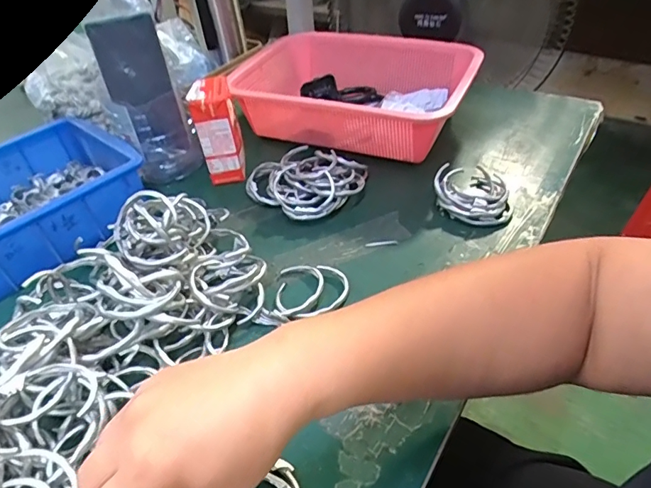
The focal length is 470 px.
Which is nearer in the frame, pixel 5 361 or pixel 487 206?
pixel 5 361

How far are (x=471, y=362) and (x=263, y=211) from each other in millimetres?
319

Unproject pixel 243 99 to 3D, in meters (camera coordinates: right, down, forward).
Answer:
(-0.103, -0.180, 0.587)

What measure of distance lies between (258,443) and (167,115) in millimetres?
450

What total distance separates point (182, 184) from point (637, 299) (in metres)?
0.479

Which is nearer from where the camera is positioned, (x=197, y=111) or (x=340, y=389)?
(x=340, y=389)

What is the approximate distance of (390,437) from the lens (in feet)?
1.068

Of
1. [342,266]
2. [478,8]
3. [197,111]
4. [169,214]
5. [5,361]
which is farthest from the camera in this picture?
[478,8]

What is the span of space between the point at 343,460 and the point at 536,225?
0.999ft

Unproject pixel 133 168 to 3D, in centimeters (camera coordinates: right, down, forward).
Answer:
(-20.1, -7.9, 49.3)

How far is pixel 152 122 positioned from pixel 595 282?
19.33 inches

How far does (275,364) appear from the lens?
229 mm

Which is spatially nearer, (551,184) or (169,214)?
(169,214)

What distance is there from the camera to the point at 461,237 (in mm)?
470

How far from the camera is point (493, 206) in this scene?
48.1 cm

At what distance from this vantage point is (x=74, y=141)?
1.909ft

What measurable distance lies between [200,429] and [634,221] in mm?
1363

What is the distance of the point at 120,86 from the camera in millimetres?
539

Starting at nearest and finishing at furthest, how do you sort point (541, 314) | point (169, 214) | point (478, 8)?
point (541, 314) → point (169, 214) → point (478, 8)

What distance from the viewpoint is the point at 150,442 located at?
0.205m

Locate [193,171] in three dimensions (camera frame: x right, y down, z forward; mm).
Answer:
(-165, -91, 587)

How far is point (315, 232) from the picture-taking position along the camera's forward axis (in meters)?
0.492

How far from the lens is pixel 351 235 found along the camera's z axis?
0.482 m
